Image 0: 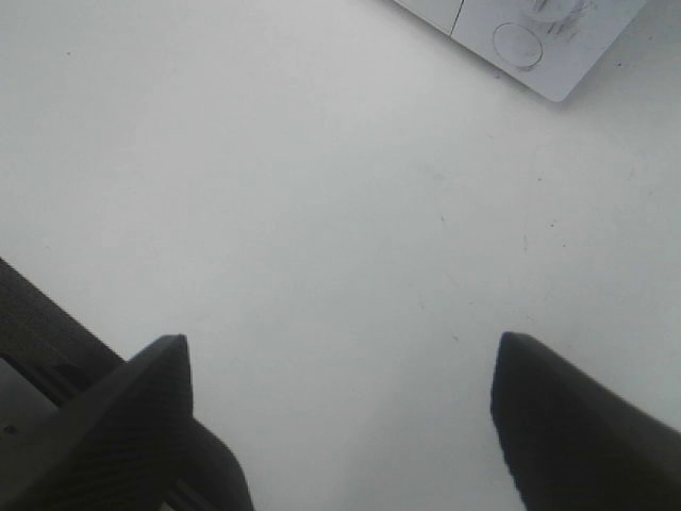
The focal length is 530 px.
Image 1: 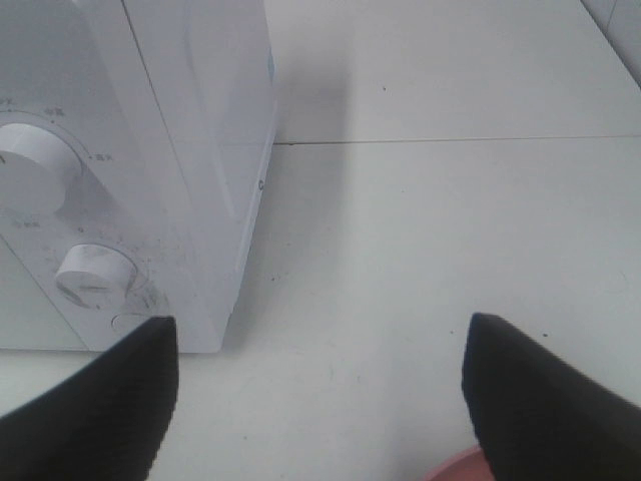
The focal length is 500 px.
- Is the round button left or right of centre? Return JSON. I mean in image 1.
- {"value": "left"}
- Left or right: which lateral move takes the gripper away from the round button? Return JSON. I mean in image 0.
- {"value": "left"}
